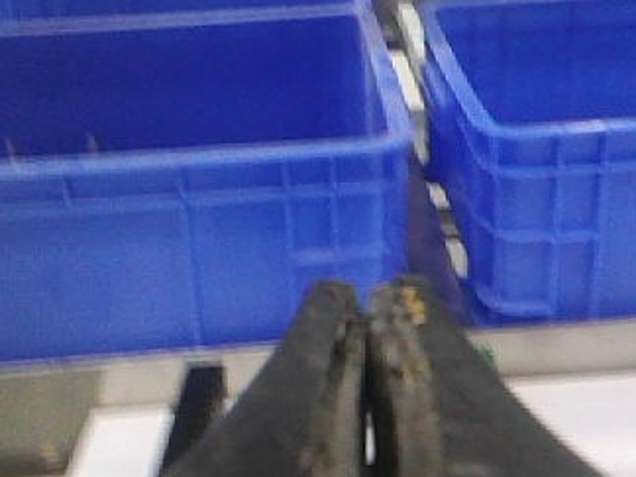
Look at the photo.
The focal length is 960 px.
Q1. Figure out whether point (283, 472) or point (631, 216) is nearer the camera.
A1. point (283, 472)

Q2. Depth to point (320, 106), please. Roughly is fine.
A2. 90 cm

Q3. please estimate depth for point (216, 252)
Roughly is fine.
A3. 62 cm

